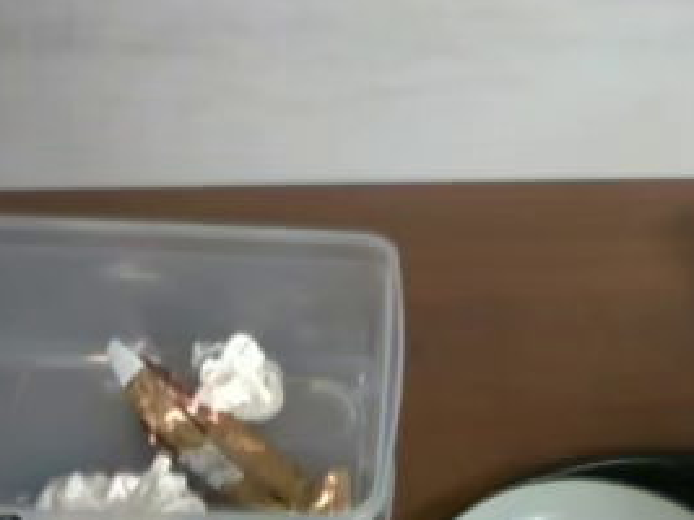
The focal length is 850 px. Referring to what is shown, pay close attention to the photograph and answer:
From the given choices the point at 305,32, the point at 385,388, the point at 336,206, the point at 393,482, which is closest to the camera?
the point at 385,388

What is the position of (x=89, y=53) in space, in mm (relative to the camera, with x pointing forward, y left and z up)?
(627, 180, 147)

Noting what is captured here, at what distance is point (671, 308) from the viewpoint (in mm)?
572

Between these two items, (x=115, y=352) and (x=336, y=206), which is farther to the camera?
(x=336, y=206)

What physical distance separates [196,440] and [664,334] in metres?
0.309

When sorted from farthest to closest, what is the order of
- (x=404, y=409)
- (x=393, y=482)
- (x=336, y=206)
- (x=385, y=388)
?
(x=336, y=206) → (x=404, y=409) → (x=393, y=482) → (x=385, y=388)

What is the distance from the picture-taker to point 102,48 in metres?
0.624

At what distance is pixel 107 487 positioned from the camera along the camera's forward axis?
16.67 inches

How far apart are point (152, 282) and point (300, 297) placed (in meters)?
0.084

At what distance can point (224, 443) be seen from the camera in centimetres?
46.4

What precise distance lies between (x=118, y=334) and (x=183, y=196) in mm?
192

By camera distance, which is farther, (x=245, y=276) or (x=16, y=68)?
(x=16, y=68)

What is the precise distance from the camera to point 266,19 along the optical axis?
0.615 m

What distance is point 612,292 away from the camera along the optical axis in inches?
23.06

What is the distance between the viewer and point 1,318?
1.703 feet

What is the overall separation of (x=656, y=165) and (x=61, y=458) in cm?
50.9

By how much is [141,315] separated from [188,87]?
21.0 cm

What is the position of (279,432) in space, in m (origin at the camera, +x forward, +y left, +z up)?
(0.483, 0.036, -0.097)

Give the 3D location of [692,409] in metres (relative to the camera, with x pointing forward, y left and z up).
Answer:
(0.497, -0.213, -0.092)

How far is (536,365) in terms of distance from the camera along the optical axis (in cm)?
53.1

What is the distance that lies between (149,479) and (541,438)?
218mm

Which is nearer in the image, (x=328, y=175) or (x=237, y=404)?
(x=237, y=404)

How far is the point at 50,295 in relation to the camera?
0.505 m
